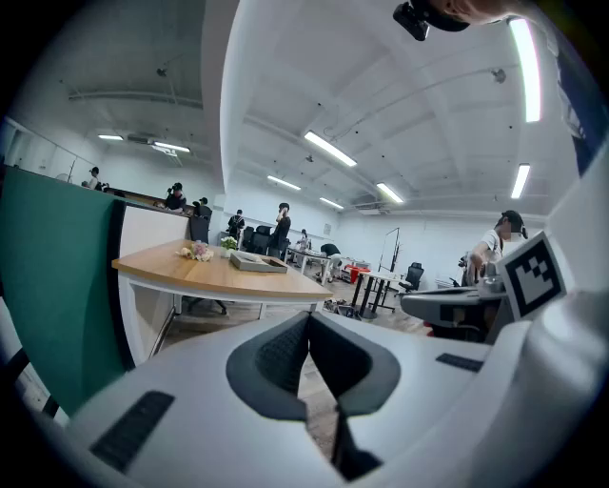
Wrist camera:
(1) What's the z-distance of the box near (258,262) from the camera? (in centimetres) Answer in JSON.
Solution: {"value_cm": 83.8}
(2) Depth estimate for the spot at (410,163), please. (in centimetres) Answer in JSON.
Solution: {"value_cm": 303.4}
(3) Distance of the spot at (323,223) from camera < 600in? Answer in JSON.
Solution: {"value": true}
